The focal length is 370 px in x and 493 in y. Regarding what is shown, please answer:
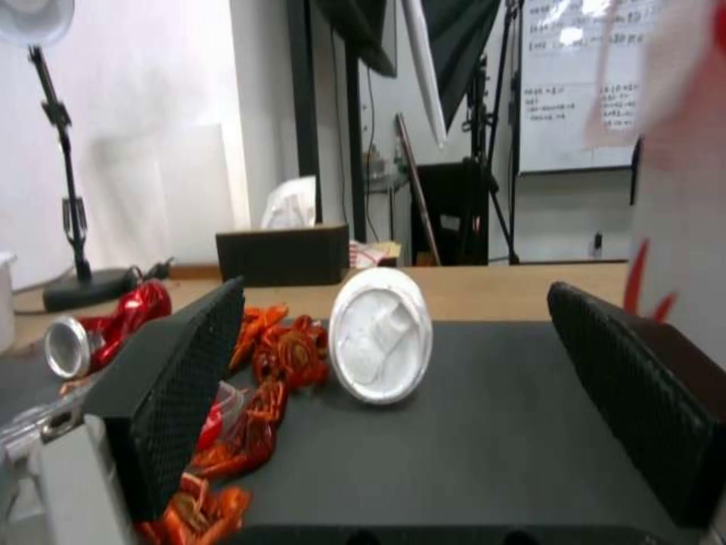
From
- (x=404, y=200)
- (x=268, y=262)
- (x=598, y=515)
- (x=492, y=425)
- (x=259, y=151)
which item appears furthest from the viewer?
(x=404, y=200)

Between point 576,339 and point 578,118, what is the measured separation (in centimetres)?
256.6

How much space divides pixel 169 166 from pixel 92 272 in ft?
0.756

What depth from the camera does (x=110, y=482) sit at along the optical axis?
0.064 metres

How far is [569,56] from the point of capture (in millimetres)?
2182

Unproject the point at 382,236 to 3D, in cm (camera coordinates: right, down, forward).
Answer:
(8.7, -13.8, 182.1)

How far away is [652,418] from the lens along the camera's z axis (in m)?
0.081

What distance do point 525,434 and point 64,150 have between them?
2.920ft

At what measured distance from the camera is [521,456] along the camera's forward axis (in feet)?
0.829

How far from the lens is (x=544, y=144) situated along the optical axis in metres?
2.292

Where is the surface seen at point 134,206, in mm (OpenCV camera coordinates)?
(-525, -115, 830)

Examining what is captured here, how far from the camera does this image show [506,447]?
262 millimetres

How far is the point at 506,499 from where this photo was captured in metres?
0.222

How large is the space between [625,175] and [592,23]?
0.780m

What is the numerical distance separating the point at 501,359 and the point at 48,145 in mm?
1029

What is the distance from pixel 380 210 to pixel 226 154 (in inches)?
43.62

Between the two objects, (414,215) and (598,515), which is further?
(414,215)

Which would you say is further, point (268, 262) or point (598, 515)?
point (268, 262)

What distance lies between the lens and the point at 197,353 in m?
0.091

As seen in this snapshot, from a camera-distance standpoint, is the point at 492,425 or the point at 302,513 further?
the point at 492,425

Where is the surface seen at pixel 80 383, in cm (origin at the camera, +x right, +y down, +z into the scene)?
(-30.2, 8.7, 38.5)

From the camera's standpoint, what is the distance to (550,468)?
0.790 ft

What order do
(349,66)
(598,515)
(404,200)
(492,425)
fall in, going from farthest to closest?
1. (404,200)
2. (349,66)
3. (492,425)
4. (598,515)
